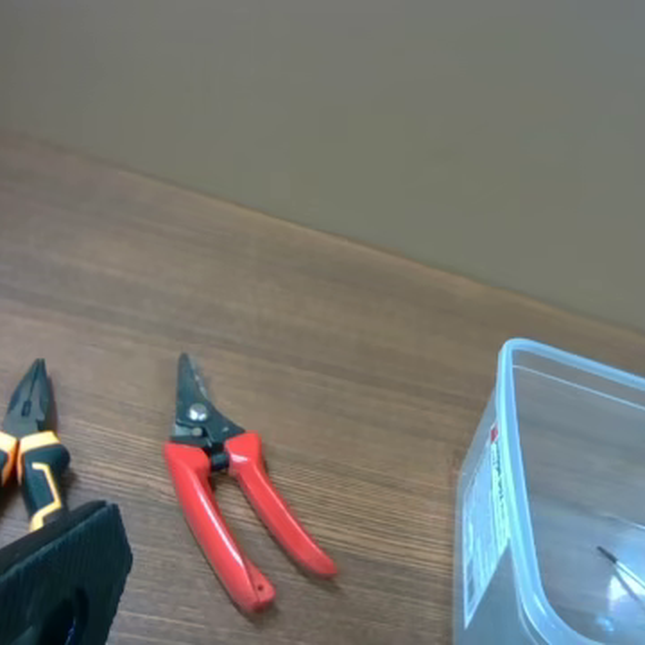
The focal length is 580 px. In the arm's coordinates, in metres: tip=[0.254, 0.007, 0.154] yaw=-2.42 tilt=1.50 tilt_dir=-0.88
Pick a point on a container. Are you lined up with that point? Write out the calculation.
Container: pixel (602, 448)
Going straight down, the gripper lands: below the picture
Gap right in the picture ≈ 0.166 m
Gap up in the picture ≈ 0.198 m
Picture right, in the arm's axes = (cos(yaw), sin(yaw)) = (cos(-2.42), sin(-2.42)) = (-0.751, -0.661)
Picture up, in the arm's axes = (-sin(yaw), cos(yaw)) = (0.661, -0.751)
Move = gap right × picture right + gap up × picture up = 0.166 × (-0.751, -0.661) + 0.198 × (0.661, -0.751) = (0.006, -0.258) m
Goal = tip + move = (0.254, 0.007) + (0.006, -0.258) = (0.260, -0.251) m
Length of the move = √(0.006² + (-0.258)²) = 0.258 m
Lined up (within 0.02 m)? 0.258 ≥ 0.02, so no
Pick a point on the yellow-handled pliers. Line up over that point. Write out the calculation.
Yellow-handled pliers: pixel (20, 450)
Going straight down, the gripper lands: below the picture
Gap right in the picture ≈ -0.130 m
Gap up in the picture ≈ 0.131 m
Picture right, in the arm's axes = (cos(yaw), sin(yaw)) = (cos(-2.42), sin(-2.42)) = (-0.751, -0.661)
Picture up, in the arm's axes = (-sin(yaw), cos(yaw)) = (0.661, -0.751)
Move = gap right × picture right + gap up × picture up = -0.130 × (-0.751, -0.661) + 0.131 × (0.661, -0.751) = (0.184, -0.012) m
Goal = tip + move = (0.254, 0.007) + (0.184, -0.012) = (0.438, -0.005) m
Length of the move = √(0.184² + (-0.012)²) = 0.184 m
Lined up before moving (within 0.02 m)? 0.184 ≥ 0.02, so no
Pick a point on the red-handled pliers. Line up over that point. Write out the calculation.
Red-handled pliers: pixel (212, 445)
Going straight down, the gripper lands: below the picture
Gap right in the picture ≈ -0.053 m
Gap up in the picture ≈ 0.168 m
Picture right, in the arm's axes = (cos(yaw), sin(yaw)) = (cos(-2.42), sin(-2.42)) = (-0.751, -0.661)
Picture up, in the arm's axes = (-sin(yaw), cos(yaw)) = (0.661, -0.751)
Move = gap right × picture right + gap up × picture up = -0.053 × (-0.751, -0.661) + 0.168 × (0.661, -0.751) = (0.151, -0.091) m
Goal = tip + move = (0.254, 0.007) + (0.151, -0.091) = (0.405, -0.084) m
Length of the move = √(0.151² + (-0.091)²) = 0.176 m
Lined up before moving (within 0.02 m)? 0.176 ≥ 0.02, so no
